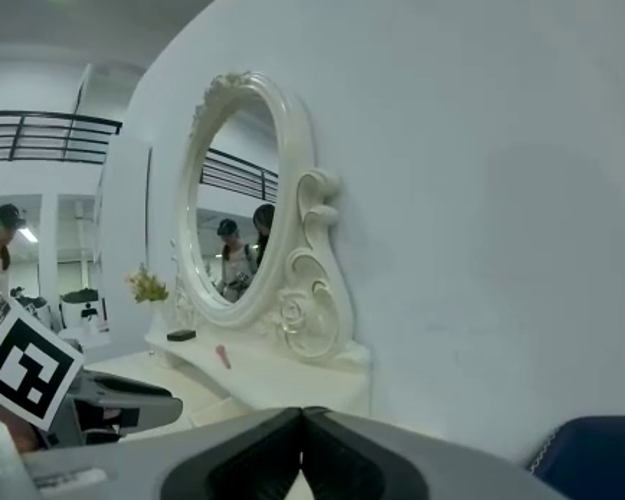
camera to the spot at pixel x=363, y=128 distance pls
~0.368 m
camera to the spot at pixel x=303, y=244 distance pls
~0.381 m
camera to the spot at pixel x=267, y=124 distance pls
~0.500 m
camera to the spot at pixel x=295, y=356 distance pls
~0.368 m
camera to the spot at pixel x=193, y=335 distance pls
~0.571 m
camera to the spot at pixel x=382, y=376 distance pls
~0.304 m
